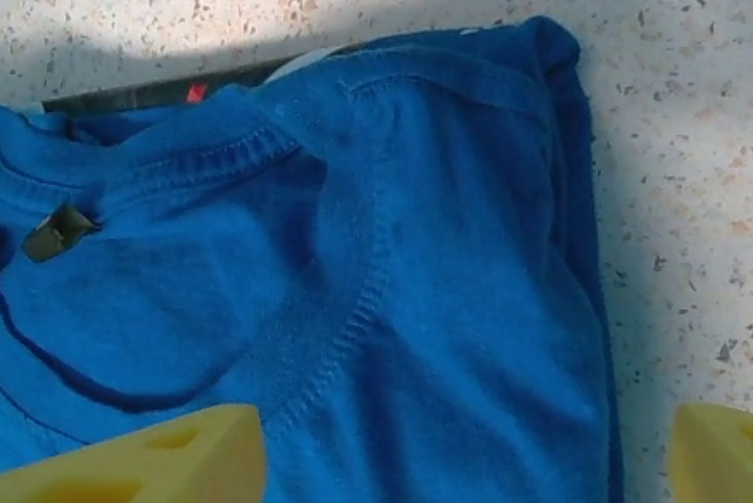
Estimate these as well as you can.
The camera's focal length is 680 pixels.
### Distance from the end of the fingers to the ribbed neckline at pixel <341, 267>, please. (in millimetres) Reply in plain English.
The separation between the fingertips and the ribbed neckline at pixel <341, 267> measures 76 mm.

